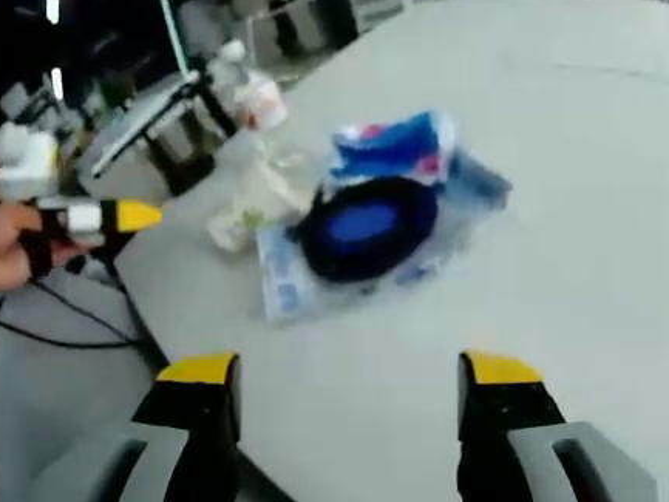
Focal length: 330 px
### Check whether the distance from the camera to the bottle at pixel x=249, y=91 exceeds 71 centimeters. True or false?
False

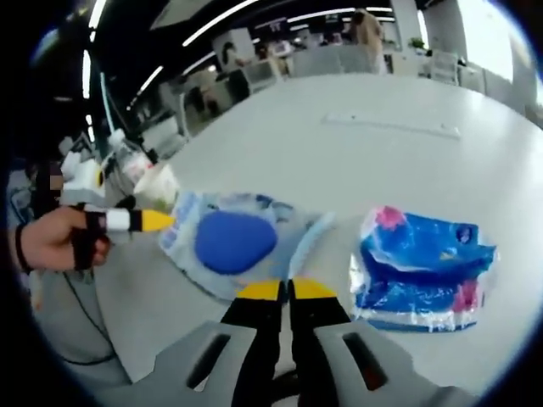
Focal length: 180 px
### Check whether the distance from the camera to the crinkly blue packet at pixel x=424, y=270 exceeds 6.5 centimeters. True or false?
True

